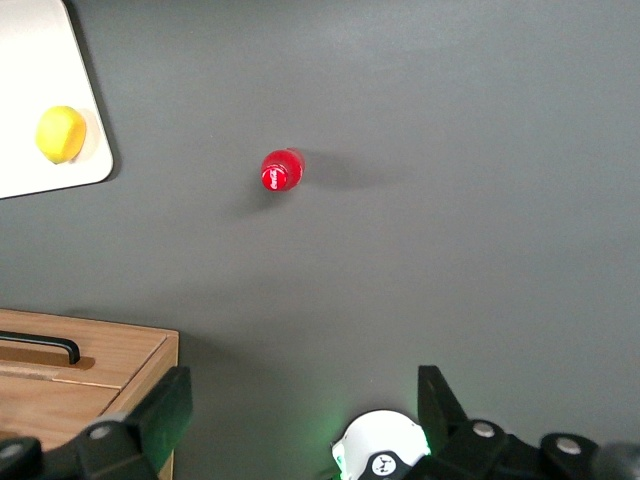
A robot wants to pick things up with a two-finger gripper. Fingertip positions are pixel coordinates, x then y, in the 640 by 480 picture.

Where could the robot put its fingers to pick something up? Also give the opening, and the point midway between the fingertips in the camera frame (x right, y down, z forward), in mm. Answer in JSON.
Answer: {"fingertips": [[46, 103], [80, 163]], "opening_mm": 89, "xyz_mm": [-366, -149, 536]}

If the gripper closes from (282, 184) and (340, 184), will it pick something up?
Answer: No

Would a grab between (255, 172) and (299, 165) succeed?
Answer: Yes

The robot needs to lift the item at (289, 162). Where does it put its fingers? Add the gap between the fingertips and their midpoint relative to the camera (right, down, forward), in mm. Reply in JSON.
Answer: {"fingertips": [[255, 171], [300, 170]], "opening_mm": 54, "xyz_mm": [-56, -83, 463]}

